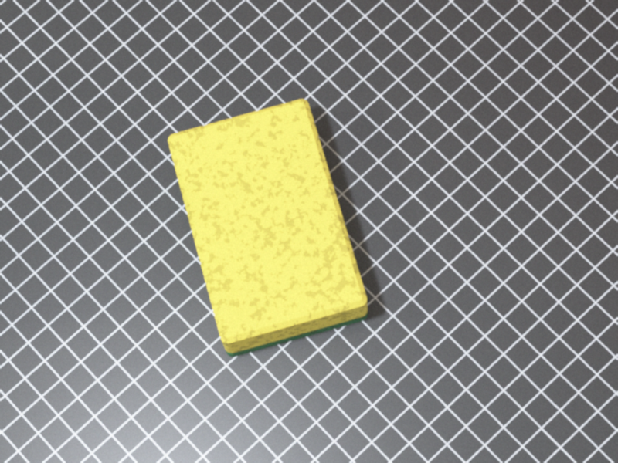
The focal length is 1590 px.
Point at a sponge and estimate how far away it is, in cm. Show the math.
Pixel: (268, 228)
Edge pixels: (237, 116), (299, 338)
Size in pixels = sqrt((299 - 237)^2 + (338 - 116)^2) = 230 px
True size: about 9.8 cm
Distance from the camera = focal length * true size / size in pixels = 1590 * 9.8 / 230 = 67.7 cm
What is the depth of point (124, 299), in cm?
68.8
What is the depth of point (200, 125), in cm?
71.1
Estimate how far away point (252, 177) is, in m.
0.674
